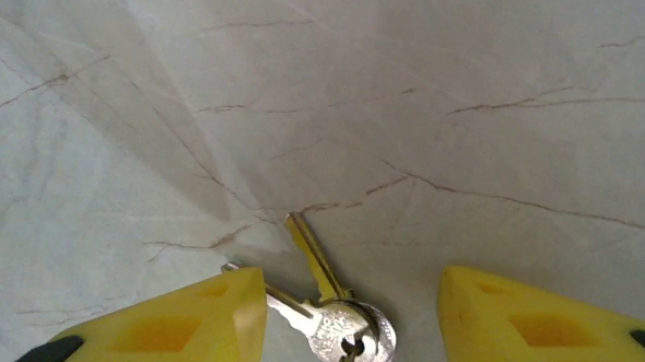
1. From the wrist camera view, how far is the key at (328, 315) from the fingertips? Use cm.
1.0
